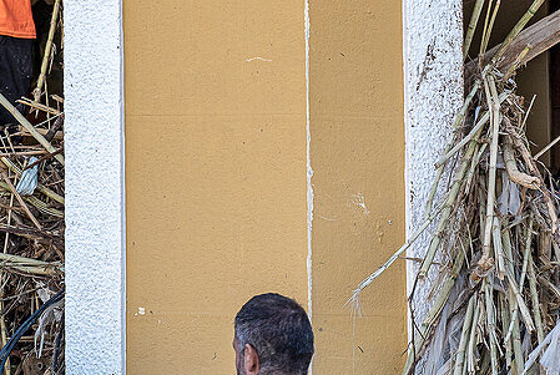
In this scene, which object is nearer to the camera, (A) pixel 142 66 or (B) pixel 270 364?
(B) pixel 270 364

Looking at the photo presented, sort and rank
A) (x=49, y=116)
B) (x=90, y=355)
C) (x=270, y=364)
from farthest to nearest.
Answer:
(x=49, y=116)
(x=90, y=355)
(x=270, y=364)

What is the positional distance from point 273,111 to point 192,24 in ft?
1.37

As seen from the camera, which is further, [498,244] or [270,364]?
[498,244]

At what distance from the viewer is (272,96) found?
13.7 feet

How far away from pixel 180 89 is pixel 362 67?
634 mm

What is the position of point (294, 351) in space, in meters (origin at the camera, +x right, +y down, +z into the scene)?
(0.04, 0.44, 3.26)

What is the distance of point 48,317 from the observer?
15.1 ft

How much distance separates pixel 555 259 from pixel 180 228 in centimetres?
135

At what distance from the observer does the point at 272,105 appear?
4.19m

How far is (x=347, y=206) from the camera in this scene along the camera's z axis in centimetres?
419

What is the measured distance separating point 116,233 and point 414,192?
1.04 metres

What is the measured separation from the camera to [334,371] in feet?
13.6

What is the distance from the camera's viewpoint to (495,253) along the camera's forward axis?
419 cm

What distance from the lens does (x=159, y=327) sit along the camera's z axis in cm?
419

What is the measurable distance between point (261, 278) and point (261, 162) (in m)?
0.40

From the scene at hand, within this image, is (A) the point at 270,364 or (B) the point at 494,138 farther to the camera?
(B) the point at 494,138

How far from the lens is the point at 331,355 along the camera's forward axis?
13.6ft

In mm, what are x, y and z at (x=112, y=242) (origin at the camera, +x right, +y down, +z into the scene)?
(-575, 189, 4194)

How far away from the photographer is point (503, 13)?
960 centimetres

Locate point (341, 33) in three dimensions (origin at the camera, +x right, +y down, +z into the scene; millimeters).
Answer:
(209, -530, 4232)

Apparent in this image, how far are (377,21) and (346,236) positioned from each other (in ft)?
2.50

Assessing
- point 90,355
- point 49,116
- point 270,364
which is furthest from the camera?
point 49,116
